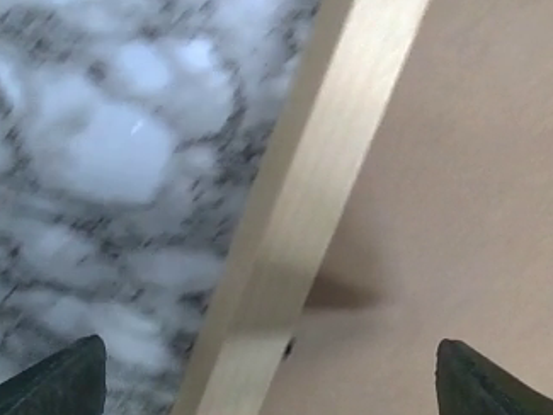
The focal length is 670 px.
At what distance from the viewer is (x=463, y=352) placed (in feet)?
0.427

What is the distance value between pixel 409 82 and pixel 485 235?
0.150 ft

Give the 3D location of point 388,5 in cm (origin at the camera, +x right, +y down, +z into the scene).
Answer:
(2.1, -3.8, 13.0)

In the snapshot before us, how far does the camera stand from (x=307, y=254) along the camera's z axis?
14.2cm

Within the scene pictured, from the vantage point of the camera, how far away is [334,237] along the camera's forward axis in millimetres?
152

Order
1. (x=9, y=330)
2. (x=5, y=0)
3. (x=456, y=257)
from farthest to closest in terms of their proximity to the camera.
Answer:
1. (x=456, y=257)
2. (x=9, y=330)
3. (x=5, y=0)

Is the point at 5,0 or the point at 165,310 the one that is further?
the point at 165,310

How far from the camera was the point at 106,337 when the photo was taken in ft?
0.497

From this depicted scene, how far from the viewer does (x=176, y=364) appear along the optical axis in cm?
16.0

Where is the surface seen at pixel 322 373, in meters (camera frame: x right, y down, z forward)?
(0.012, 0.042, 0.165)

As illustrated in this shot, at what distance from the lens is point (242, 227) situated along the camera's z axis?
0.151 meters

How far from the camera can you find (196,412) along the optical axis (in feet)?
0.487

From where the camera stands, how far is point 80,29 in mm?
128

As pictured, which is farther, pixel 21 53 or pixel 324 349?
pixel 324 349

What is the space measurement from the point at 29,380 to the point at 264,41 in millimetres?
79

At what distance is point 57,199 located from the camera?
138 millimetres

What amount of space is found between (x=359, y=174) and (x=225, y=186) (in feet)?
0.098

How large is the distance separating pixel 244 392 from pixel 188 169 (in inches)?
2.03

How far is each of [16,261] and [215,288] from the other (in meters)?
0.044

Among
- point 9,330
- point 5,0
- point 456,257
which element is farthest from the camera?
point 456,257

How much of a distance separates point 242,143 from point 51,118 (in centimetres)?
3.9

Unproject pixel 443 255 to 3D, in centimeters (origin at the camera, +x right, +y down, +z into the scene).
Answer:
(4.1, 1.2, 16.3)
